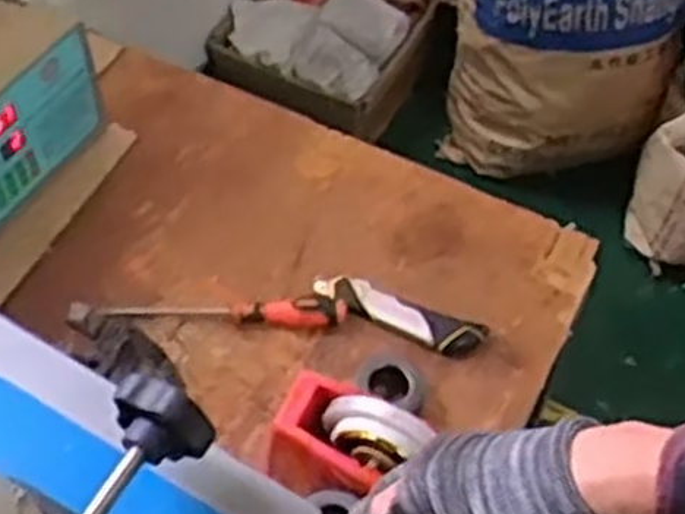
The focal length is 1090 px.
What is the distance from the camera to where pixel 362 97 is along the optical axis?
1791 millimetres

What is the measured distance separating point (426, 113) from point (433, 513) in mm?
1477

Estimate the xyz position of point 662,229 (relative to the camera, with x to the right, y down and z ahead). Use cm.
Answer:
(51.7, -4.6, 176.1)

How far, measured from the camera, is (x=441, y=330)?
99.8 cm

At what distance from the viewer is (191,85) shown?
1144 millimetres

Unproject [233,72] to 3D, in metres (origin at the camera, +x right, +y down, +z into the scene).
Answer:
(-0.188, -0.318, 1.854)

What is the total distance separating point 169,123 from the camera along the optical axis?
1.14 meters

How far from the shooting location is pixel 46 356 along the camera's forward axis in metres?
0.73

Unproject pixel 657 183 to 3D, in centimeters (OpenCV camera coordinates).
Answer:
(50.7, -11.8, 174.9)

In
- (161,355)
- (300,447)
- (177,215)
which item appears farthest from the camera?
(177,215)

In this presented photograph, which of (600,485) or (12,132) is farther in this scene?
(12,132)

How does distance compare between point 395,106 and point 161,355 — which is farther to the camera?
point 395,106

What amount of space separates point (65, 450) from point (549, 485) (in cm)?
33.9

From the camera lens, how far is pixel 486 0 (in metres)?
1.66

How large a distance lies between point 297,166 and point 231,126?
8.4cm

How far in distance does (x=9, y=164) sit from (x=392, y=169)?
37.0 centimetres

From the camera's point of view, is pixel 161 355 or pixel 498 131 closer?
pixel 161 355

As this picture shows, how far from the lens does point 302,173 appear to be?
109.6cm

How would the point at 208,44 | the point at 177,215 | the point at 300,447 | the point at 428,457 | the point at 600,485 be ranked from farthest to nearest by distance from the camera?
the point at 208,44 → the point at 177,215 → the point at 300,447 → the point at 428,457 → the point at 600,485

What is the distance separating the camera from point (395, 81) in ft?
6.03

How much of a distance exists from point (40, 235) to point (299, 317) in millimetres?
279

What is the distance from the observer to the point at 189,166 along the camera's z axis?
3.640ft

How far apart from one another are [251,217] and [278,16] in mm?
881
